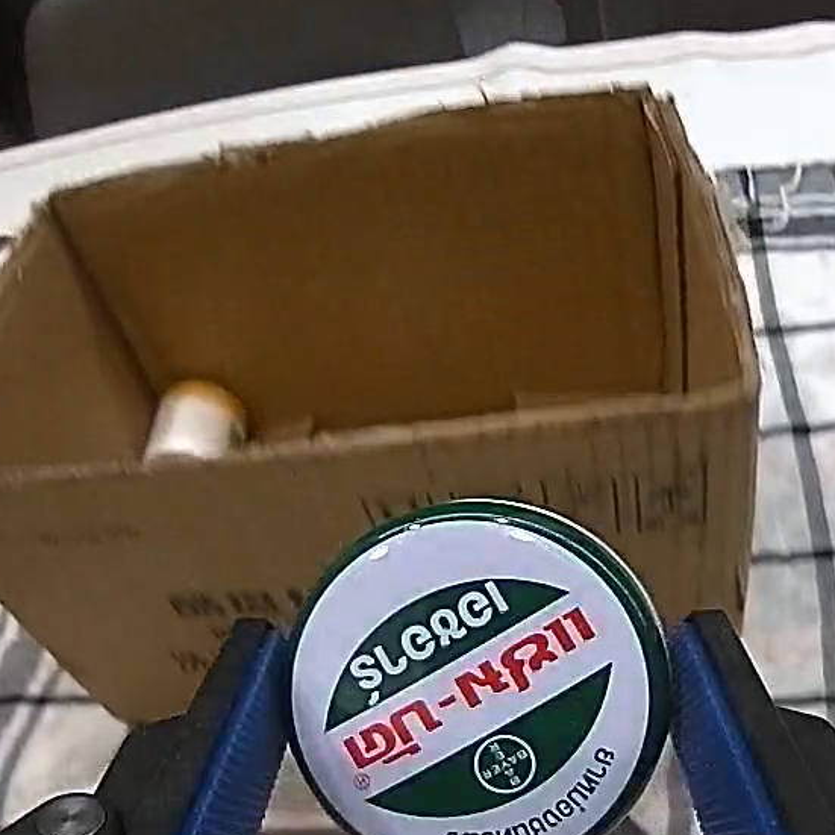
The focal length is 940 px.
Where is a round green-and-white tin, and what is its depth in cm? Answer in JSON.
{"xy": [481, 669], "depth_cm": 10.7}
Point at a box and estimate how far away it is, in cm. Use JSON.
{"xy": [490, 300], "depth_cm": 35.9}
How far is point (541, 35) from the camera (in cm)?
222.8
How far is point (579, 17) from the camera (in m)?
1.720
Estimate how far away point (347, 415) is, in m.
0.404
